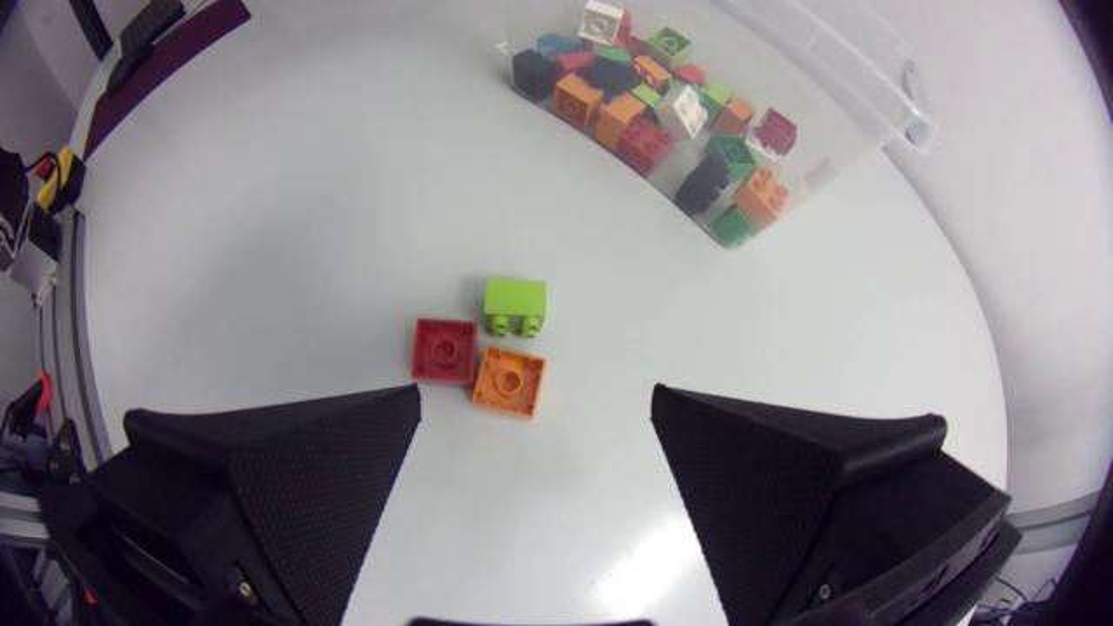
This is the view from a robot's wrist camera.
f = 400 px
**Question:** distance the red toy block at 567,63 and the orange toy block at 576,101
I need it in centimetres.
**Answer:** 3.2

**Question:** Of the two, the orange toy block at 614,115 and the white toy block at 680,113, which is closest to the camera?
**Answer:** white toy block

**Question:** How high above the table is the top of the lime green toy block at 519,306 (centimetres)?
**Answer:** 3.2

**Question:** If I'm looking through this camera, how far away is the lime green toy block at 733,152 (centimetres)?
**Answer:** 19.8

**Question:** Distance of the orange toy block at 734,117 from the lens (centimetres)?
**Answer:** 17.9

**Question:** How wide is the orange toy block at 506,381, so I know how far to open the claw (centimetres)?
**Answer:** 3.3

